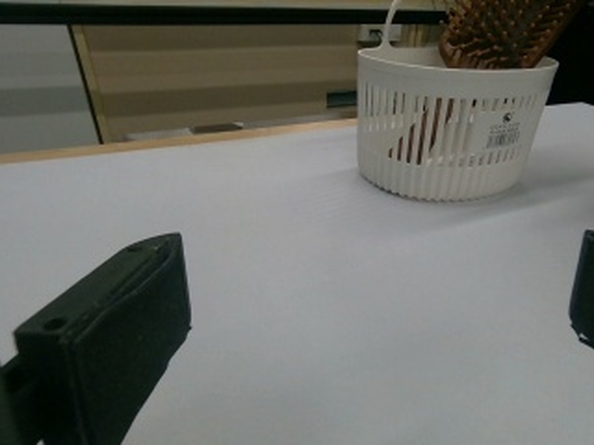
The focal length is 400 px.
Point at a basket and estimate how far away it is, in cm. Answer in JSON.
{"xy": [448, 139], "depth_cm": 29.0}
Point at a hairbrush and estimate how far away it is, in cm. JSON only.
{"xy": [500, 32], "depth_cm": 31.1}
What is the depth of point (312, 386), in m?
0.17
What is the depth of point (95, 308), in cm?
6.2
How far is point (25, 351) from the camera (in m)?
0.06
